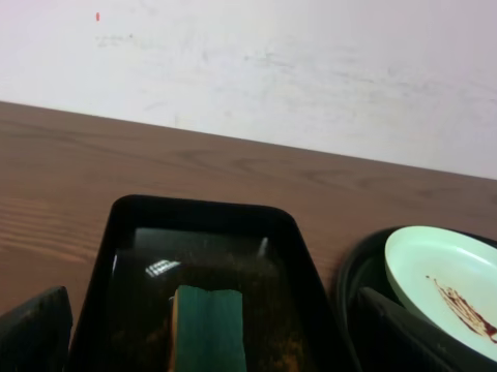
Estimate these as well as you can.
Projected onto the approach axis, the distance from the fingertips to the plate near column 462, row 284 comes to 20.0 centimetres.
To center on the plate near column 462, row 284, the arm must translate right.
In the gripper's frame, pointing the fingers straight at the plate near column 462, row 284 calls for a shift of 26.6 centimetres right and 17.6 centimetres down.
